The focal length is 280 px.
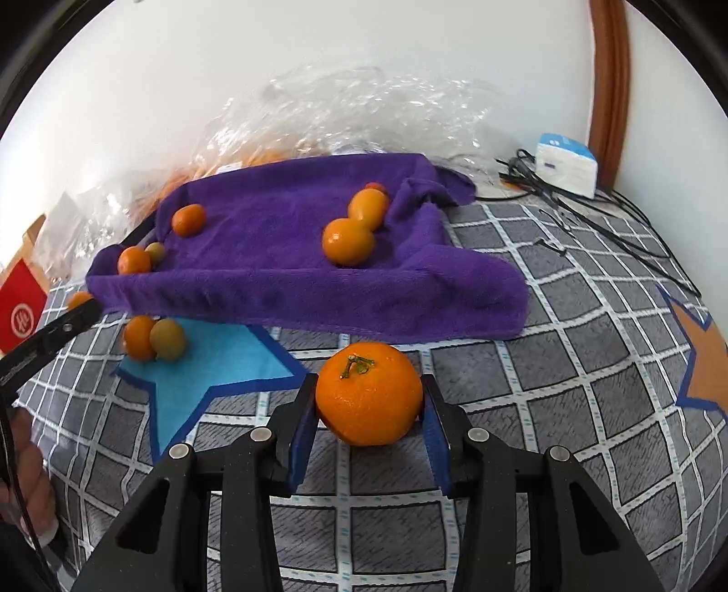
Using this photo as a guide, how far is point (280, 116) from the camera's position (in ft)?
1.070

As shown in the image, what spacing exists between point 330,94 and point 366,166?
6.97 inches

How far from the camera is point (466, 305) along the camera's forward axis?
137 millimetres

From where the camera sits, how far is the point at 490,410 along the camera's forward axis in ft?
0.383

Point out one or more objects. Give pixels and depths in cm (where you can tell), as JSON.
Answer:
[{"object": "red box", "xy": [21, 314]}, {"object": "stemmed orange", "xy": [370, 393], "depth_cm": 8.9}]

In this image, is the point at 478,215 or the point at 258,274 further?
the point at 478,215

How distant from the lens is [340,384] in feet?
0.301

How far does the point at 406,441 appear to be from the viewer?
0.113 meters

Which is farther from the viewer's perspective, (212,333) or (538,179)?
(538,179)

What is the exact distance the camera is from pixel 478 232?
0.703 feet

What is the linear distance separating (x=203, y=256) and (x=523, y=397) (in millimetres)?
265

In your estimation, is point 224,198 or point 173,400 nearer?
point 173,400

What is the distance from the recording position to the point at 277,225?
0.785ft

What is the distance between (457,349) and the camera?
0.142 metres

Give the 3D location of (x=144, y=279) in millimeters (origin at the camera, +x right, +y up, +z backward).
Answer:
(-167, 23, -158)

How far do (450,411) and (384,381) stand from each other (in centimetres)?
2.5

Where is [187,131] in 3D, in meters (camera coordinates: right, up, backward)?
(-0.334, 0.328, -0.354)

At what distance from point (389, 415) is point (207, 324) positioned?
0.477ft
